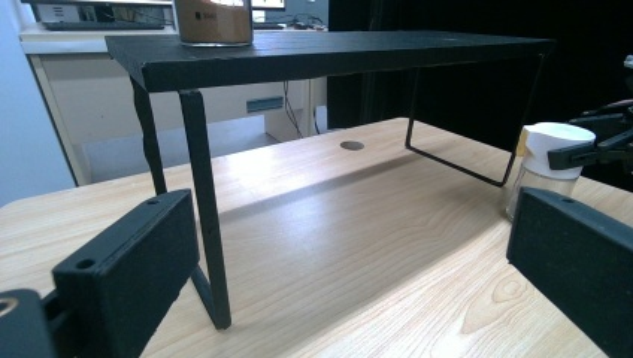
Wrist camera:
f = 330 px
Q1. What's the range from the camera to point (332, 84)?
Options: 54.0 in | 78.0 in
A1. 78.0 in

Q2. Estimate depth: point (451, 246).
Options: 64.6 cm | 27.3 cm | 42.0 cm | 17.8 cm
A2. 42.0 cm

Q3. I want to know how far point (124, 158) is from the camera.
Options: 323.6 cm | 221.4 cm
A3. 221.4 cm

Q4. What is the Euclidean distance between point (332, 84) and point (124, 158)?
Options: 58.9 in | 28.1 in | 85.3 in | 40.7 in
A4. 58.9 in

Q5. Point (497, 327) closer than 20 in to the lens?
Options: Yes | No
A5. Yes

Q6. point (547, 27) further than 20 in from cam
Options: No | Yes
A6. Yes

